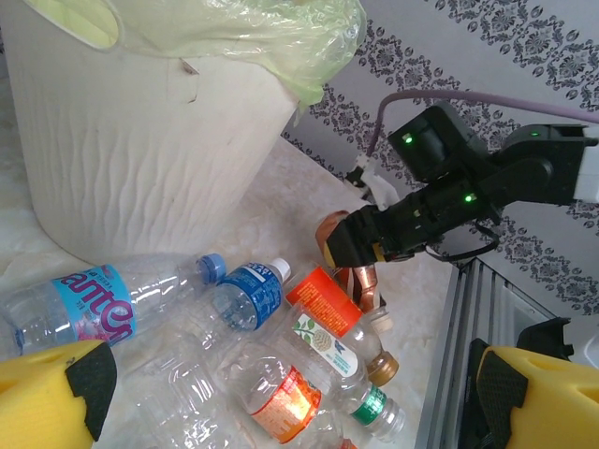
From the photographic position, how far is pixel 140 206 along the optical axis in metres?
0.314

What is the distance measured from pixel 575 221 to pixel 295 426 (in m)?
0.593

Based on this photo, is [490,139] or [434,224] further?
[490,139]

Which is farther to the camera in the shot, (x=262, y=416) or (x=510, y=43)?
(x=510, y=43)

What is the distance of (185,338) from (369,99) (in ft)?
1.727

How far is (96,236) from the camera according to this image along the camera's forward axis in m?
0.346

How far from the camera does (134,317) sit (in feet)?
1.024

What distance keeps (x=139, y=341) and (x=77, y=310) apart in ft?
0.290

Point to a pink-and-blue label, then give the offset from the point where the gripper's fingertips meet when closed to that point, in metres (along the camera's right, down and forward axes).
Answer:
(84,313), offset (-0.163, 0.033, 0.189)

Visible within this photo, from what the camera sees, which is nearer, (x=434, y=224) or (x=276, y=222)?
(x=434, y=224)

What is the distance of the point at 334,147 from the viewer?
0.757 meters

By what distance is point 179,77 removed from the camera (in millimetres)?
224

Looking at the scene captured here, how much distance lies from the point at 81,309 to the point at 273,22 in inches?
9.75

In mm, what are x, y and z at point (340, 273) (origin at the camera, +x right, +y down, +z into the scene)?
(61, 59, 477)

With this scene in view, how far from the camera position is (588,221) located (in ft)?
2.001

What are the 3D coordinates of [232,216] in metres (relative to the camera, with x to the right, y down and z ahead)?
(-0.085, -0.015, 0.517)

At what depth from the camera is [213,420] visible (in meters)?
0.336

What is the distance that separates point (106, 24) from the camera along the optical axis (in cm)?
19.9
